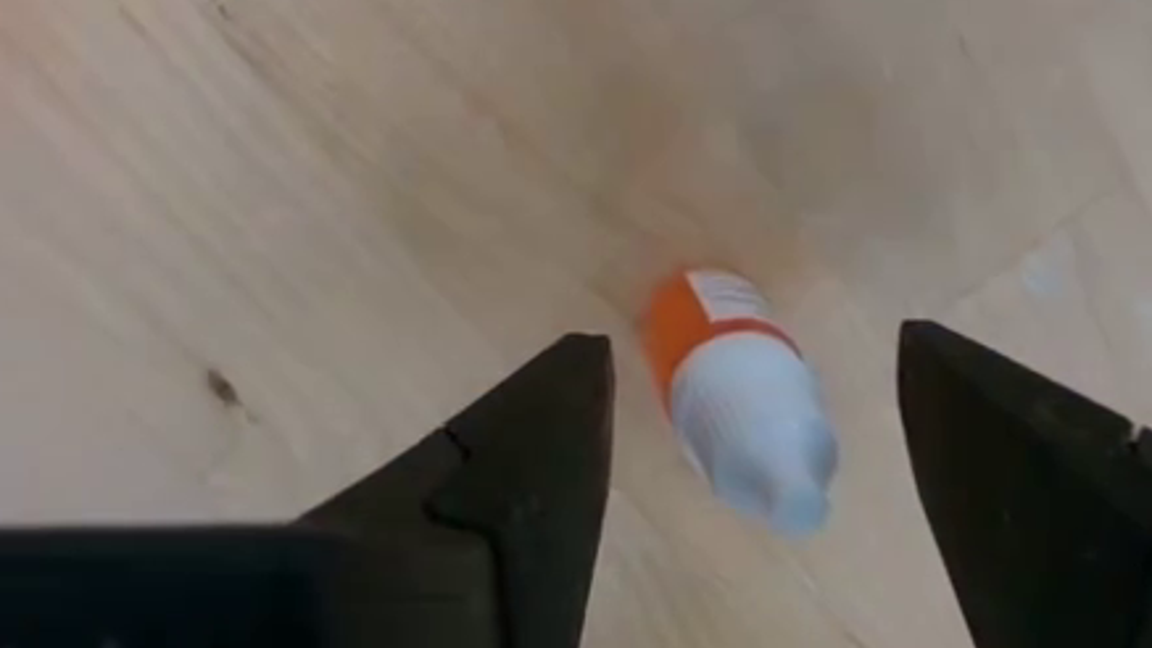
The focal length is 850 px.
Query: Range to the orange food coloring bottle (centimeters)?
Result: 9.4
Query: Give your best guess for how wide the orange food coloring bottle is. Use centimeters.
Result: 1.7
